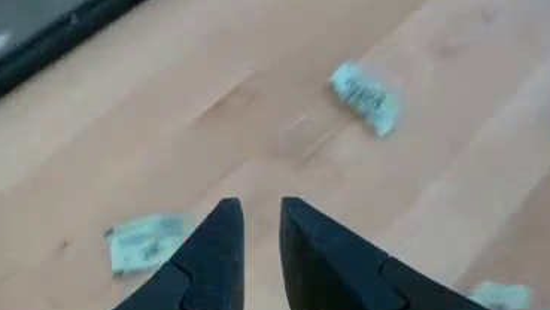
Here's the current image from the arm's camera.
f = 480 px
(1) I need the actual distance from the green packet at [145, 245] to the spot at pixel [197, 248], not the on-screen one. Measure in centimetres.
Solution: 22.3 cm.
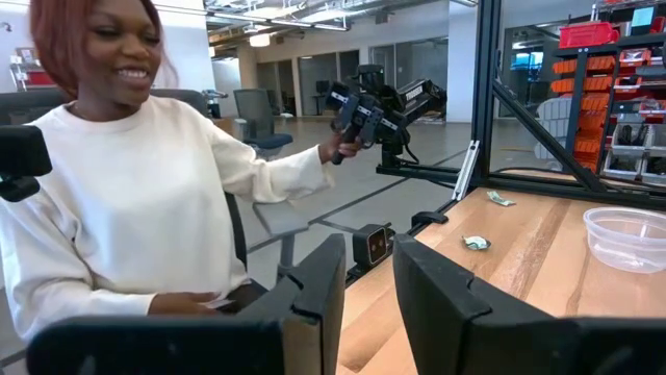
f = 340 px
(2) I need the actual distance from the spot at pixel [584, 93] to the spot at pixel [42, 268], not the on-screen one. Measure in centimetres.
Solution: 267.5 cm.
